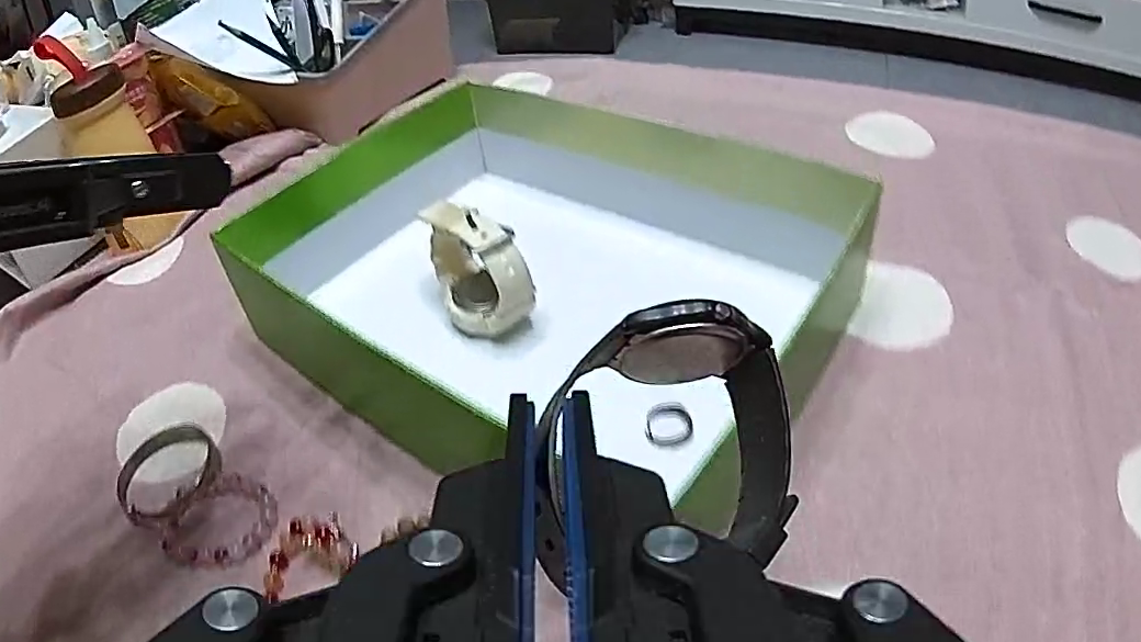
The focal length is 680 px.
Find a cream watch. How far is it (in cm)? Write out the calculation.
Position in the image: (461, 238)
Edge pixels: (462, 208), (501, 335)
Apparent span = sqrt((501 - 462)**2 + (335 - 208)**2) = 133 px
Physical span ~ 6.6 cm
Depth = focal length * physical span / apparent span = 680 * 6.6 / 133 = 33.7 cm
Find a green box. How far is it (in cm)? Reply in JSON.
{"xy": [821, 214], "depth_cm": 32.5}
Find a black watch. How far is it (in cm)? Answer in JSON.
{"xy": [674, 342], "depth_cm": 14.4}
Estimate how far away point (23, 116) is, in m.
0.441
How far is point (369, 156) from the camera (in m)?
0.397
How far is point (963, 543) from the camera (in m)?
0.214
